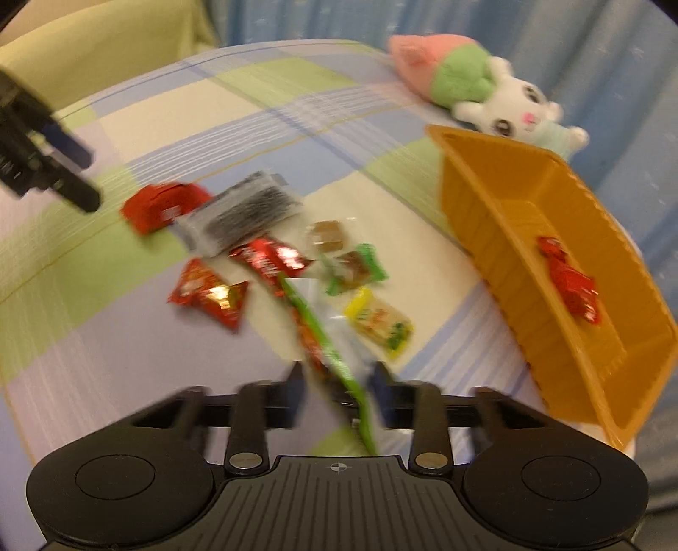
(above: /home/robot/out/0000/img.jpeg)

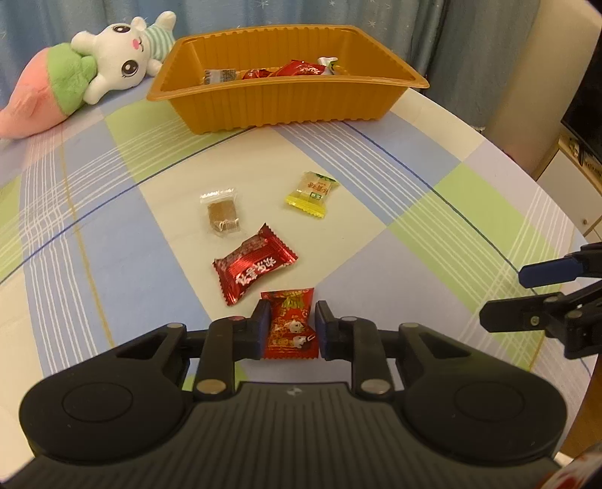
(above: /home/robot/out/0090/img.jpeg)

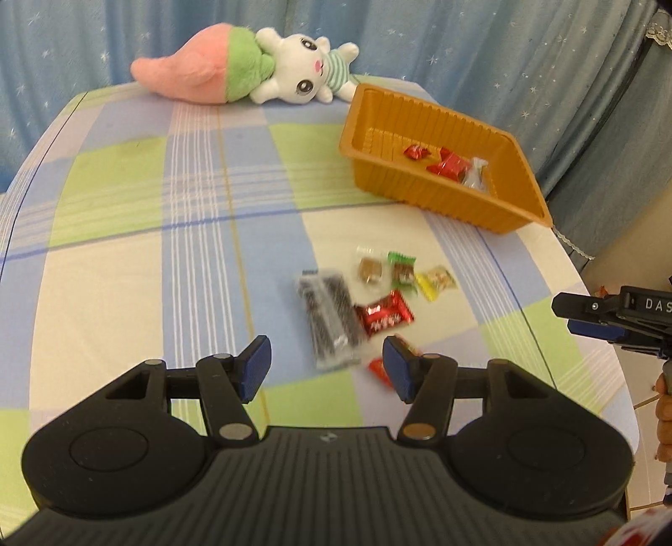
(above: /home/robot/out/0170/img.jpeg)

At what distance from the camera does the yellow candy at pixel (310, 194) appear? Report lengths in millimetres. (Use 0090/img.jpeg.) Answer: ~216 millimetres
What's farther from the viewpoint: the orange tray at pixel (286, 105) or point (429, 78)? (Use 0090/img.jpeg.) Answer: point (429, 78)
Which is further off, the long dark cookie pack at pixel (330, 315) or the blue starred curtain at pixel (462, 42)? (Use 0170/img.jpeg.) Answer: the blue starred curtain
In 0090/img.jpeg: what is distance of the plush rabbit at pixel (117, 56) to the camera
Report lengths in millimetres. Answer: ~288 millimetres
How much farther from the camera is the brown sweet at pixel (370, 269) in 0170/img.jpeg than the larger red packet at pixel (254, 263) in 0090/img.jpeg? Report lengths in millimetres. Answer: 119 millimetres
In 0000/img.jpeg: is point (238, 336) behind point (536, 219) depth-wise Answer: no
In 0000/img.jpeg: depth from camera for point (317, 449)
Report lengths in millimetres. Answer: ~149 millimetres
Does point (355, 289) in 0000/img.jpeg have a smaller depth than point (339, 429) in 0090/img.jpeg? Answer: no
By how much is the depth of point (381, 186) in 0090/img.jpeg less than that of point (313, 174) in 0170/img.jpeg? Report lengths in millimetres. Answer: 133 millimetres
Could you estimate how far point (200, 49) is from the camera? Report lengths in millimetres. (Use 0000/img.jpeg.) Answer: ~928 millimetres
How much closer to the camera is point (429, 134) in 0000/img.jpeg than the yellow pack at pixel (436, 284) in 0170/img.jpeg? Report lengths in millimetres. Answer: 84 millimetres
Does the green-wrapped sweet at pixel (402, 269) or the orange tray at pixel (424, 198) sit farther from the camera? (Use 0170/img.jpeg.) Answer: the orange tray
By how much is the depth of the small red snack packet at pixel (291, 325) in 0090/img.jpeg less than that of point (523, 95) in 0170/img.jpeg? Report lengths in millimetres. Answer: 722 millimetres
